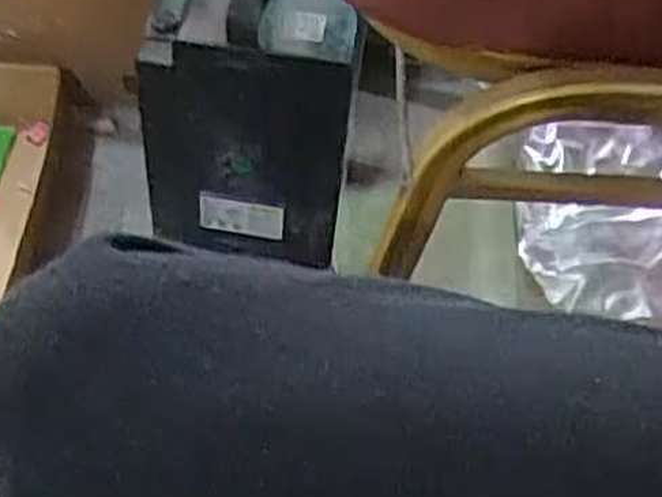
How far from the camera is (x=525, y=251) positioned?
99.3cm

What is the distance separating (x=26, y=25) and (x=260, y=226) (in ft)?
1.029

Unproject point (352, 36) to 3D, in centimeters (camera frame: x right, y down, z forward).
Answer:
(1.7, -17.3, 77.1)

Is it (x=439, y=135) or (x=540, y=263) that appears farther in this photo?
(x=540, y=263)

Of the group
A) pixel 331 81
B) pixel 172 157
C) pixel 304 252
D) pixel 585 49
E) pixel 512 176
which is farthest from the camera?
pixel 304 252

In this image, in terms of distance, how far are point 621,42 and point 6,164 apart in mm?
672

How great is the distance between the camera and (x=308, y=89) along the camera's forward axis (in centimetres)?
76.8

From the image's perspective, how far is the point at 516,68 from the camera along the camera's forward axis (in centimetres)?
56.3

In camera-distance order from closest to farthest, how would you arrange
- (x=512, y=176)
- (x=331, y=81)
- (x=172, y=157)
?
(x=512, y=176), (x=331, y=81), (x=172, y=157)

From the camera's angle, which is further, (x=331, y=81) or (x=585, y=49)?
(x=331, y=81)

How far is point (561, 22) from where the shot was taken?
1.758 feet

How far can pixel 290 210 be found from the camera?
89.6cm

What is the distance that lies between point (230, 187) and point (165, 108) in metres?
0.107

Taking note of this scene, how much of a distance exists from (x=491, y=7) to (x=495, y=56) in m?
0.036

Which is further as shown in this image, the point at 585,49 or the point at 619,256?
the point at 619,256

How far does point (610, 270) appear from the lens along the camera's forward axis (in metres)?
0.957

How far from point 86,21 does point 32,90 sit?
0.091 metres

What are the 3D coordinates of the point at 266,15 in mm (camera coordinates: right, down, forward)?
(-50, -179, 726)

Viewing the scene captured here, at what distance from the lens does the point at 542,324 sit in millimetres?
337

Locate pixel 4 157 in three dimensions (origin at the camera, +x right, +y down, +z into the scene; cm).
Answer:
(-34.4, -9.6, 98.8)

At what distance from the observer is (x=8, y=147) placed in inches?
39.09

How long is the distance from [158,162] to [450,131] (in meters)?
0.365

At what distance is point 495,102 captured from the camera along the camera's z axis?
55.4 cm
